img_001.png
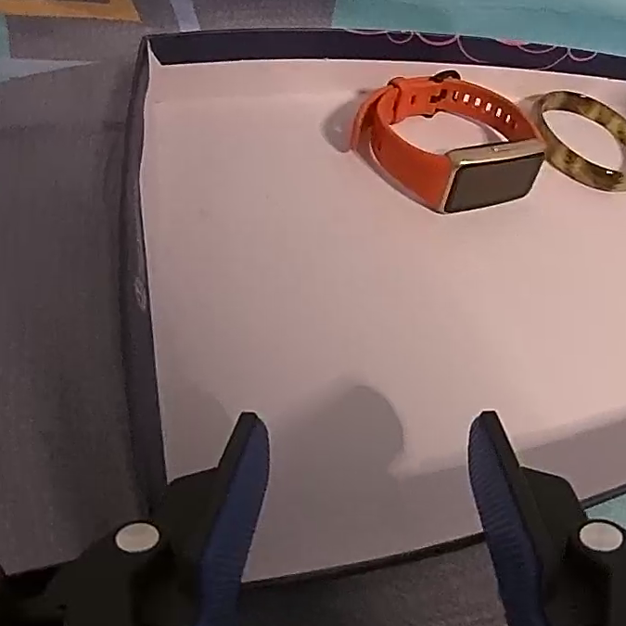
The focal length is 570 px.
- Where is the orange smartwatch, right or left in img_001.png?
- right
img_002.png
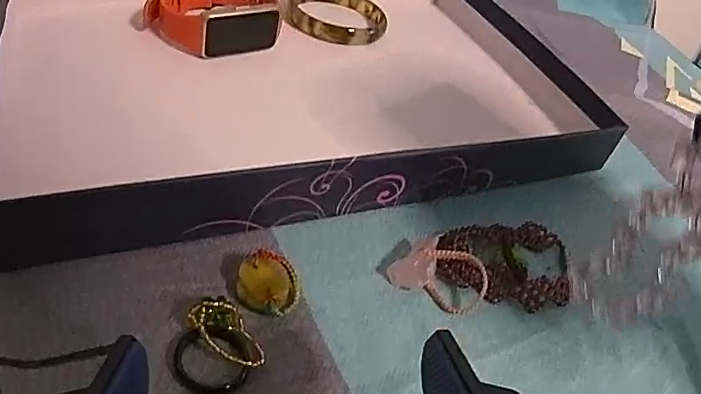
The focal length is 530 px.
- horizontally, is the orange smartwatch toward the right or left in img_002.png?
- left
